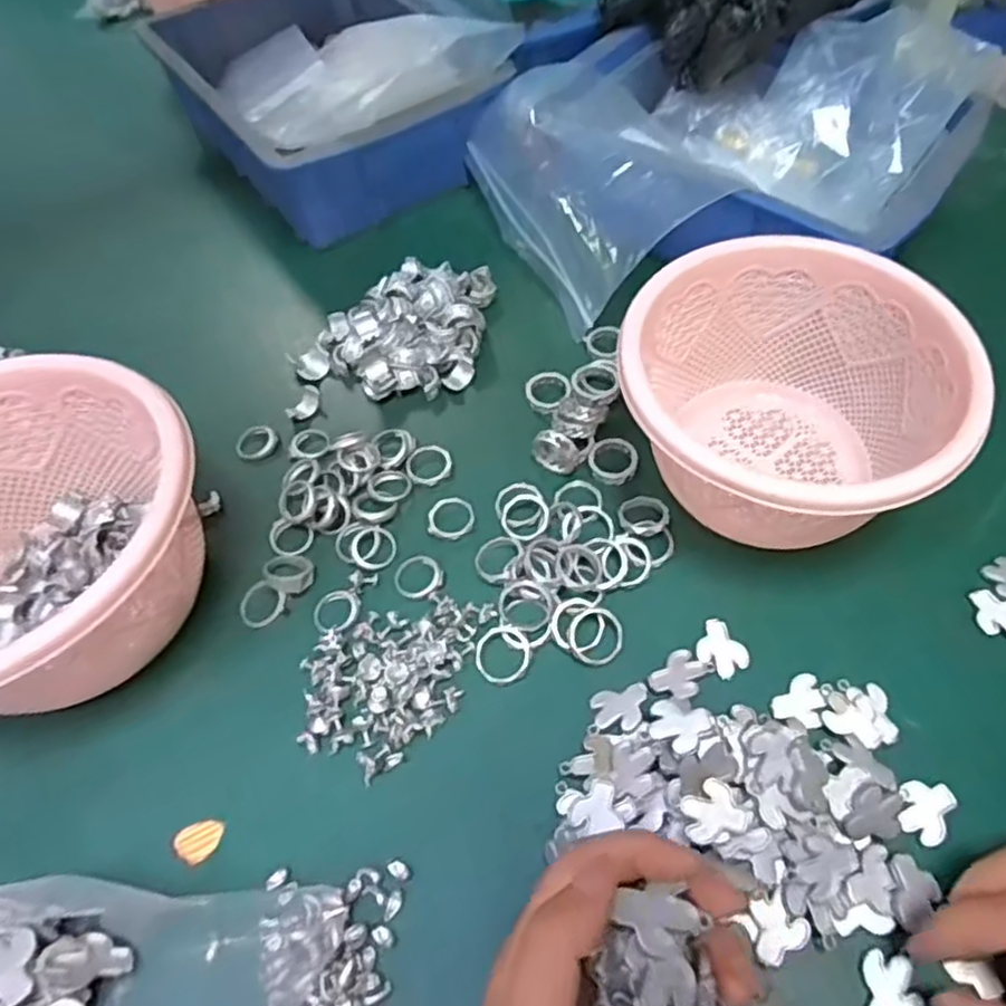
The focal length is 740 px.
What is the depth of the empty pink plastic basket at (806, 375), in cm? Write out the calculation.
Edge pixels: (619, 387), (995, 387)
True size ≈ 17.4 cm
Apparent size = 995 − 619 = 376 px
Depth = focal length × true size / apparent size = 740 × 17.4 / 376 = 34.2 cm
